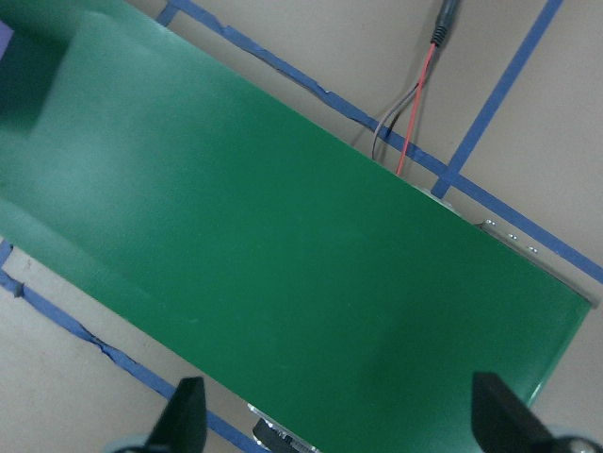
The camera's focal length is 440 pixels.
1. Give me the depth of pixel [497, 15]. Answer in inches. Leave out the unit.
12.5
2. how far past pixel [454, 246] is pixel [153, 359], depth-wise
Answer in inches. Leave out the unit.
2.7
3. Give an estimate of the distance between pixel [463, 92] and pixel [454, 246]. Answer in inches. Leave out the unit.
5.4
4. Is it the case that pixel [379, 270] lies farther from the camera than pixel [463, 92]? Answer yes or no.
no
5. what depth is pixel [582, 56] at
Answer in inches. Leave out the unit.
12.5
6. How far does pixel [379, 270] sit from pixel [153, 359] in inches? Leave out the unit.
7.0
